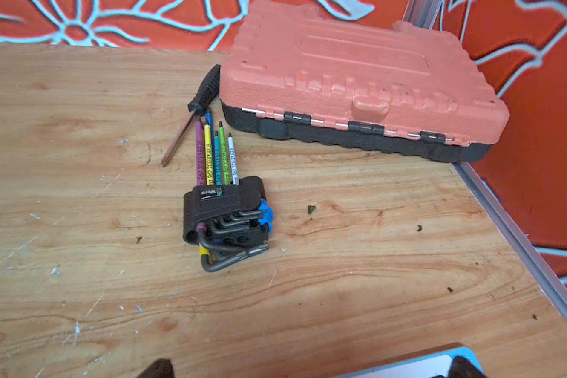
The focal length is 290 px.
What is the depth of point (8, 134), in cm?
24.8
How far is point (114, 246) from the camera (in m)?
0.194
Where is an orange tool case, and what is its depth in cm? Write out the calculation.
Position in the image: (332, 82)
Opposite edges: (223, 62), (501, 100)
Size in the image = √((501 − 223)² + (100 − 62)²) = 281 px
Real size ≈ 25.3 cm
Depth = focal length × real size ÷ size in the image = 290 × 25.3 ÷ 281 = 26.1 cm
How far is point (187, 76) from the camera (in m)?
0.330
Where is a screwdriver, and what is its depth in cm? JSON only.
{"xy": [209, 85], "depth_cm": 29.6}
